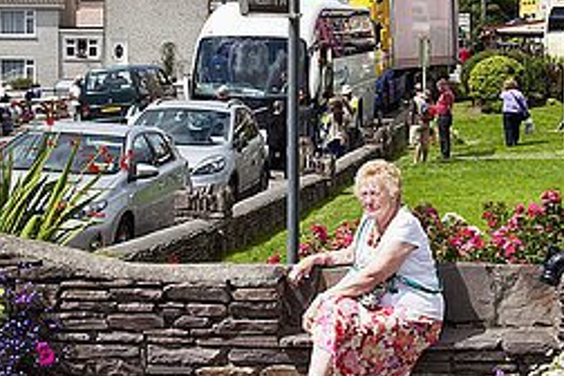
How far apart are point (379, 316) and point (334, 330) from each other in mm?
280

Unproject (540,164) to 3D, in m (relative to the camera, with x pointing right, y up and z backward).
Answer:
(4.82, 0.43, -21.60)

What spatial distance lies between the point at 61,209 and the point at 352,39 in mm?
24706

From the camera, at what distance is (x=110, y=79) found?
39360 millimetres

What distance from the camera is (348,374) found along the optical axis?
20.8 ft

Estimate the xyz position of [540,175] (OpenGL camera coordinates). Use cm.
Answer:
(445, 20, -1992)

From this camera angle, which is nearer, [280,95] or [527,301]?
[527,301]

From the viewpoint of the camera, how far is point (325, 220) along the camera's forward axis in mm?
16643

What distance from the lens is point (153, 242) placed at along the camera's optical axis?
442 inches

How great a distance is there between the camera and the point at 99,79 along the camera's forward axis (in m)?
39.5

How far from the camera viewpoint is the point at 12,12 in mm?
75998

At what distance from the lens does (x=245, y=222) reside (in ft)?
47.5

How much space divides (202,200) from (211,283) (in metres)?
6.88

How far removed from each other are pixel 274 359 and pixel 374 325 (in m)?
0.72

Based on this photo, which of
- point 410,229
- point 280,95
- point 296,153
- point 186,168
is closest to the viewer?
point 410,229

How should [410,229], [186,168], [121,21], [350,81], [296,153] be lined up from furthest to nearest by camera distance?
[121,21] → [350,81] → [186,168] → [296,153] → [410,229]

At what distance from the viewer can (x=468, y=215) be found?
15.7 m

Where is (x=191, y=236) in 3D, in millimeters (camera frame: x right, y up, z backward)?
(-915, -486, -12177)

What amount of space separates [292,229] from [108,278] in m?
1.20

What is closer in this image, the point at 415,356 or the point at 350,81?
the point at 415,356

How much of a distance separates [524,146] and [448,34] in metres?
24.6

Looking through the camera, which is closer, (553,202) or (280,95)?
(553,202)

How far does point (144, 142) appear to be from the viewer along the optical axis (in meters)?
14.8
